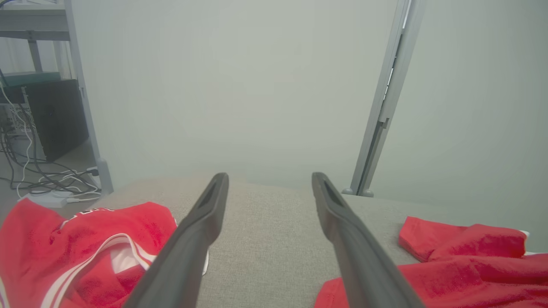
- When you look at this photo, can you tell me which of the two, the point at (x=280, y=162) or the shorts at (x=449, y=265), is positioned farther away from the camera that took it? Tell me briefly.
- I think the point at (x=280, y=162).
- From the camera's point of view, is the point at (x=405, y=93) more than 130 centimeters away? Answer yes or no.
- no
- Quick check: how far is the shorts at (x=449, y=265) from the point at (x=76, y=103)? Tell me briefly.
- ~179 centimeters
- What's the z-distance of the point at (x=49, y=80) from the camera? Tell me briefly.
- Maybe 101 centimeters.
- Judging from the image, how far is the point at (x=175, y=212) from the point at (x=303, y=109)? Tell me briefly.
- Straight line: 47 centimeters.
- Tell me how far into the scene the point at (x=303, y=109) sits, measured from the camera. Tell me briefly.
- 66 centimeters from the camera.
